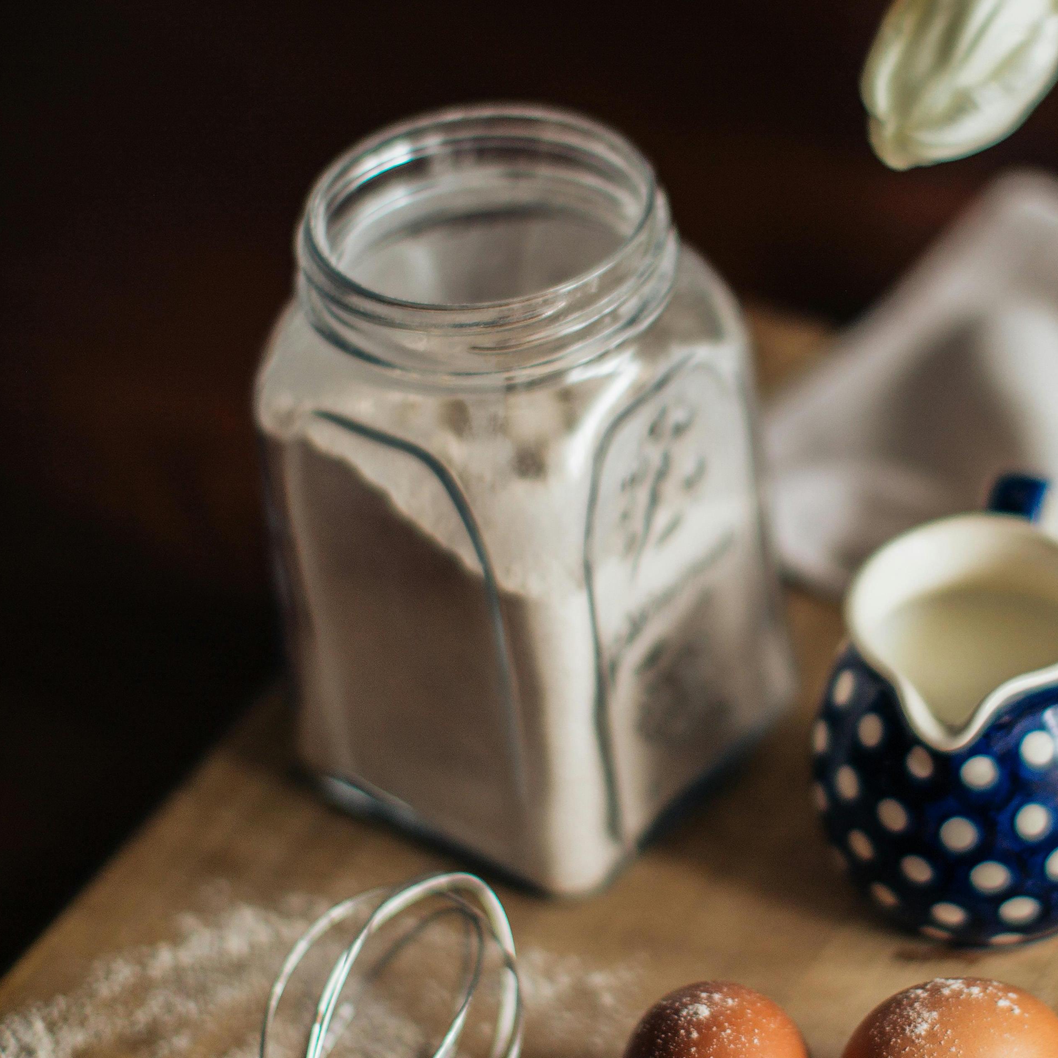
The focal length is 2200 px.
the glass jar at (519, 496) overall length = 20 cm
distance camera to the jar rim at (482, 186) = 59 cm
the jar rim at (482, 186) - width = 9 cm
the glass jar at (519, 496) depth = 52 cm
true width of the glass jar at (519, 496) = 12 cm
